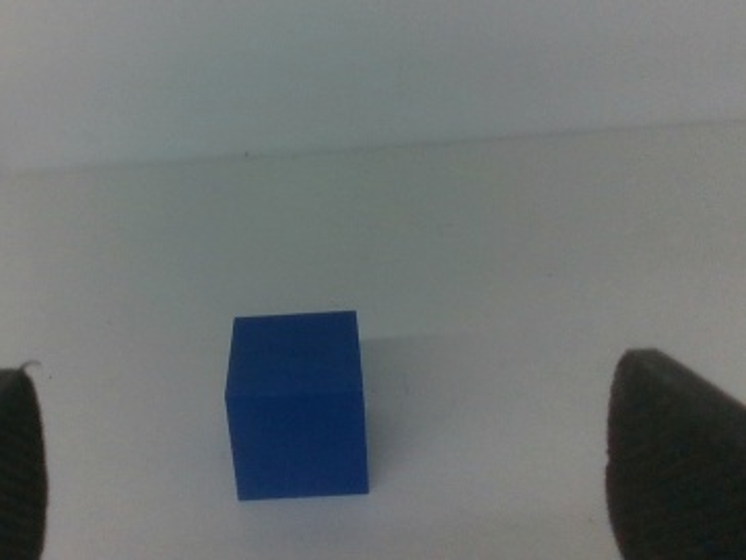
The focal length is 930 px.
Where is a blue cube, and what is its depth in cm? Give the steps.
Location: (297, 373)
Edge pixels: (289, 316), (300, 495)
Size in pixels = √((300 - 289)² + (495 - 316)²) = 179 px
Actual size ≈ 6.8 cm
Depth = focal length × actual size / size in pixels = 930 × 6.8 / 179 = 35.3 cm
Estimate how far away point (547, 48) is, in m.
0.604
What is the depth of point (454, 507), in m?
0.348
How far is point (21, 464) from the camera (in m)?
0.110
